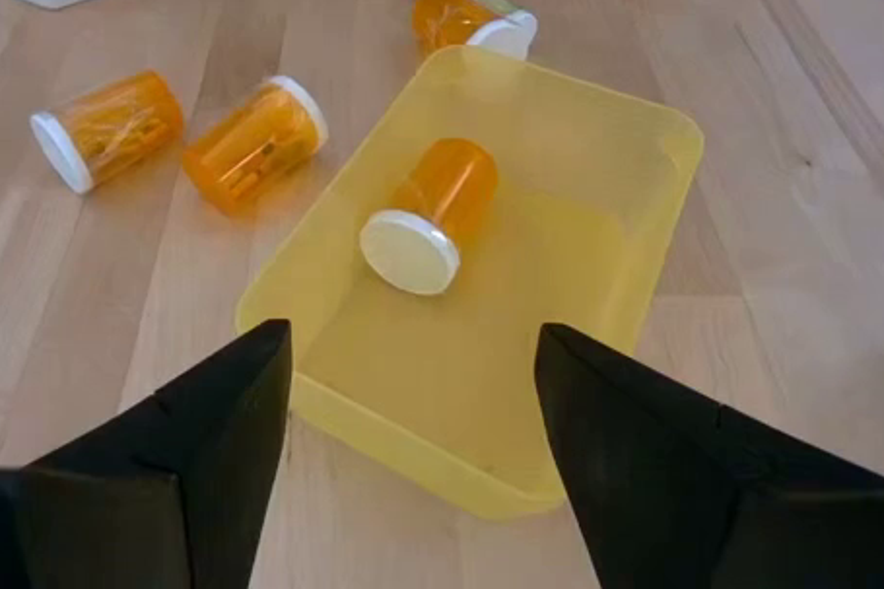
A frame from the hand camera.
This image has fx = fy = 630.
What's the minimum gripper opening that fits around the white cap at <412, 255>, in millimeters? Around 45 mm across.
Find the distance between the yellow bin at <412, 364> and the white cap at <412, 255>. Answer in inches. ~1.9 in
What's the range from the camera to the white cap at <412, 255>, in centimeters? Approximately 27.9 cm.
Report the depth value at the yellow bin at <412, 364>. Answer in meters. Looks like 0.277 m.
